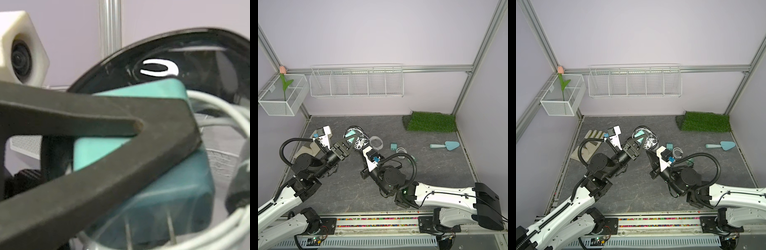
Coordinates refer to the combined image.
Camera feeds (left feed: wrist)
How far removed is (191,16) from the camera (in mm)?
708

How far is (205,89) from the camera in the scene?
11.4 cm

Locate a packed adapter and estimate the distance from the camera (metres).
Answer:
[170, 196], 0.085 metres

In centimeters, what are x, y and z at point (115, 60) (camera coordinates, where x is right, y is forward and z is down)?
(-0.3, 12.0, -1.9)

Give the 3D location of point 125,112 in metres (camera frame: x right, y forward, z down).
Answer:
(0.000, 0.098, -0.003)

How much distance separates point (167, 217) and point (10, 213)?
40 millimetres

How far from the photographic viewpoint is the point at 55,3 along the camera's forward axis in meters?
0.732

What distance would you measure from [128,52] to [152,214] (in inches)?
2.15

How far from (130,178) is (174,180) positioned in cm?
1.2

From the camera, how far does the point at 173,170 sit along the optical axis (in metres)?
0.090

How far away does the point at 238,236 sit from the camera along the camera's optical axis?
7.5 cm

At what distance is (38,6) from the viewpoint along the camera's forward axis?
701 millimetres

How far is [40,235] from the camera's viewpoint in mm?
75

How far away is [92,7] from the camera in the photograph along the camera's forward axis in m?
0.810

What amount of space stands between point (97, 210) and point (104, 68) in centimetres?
5.4
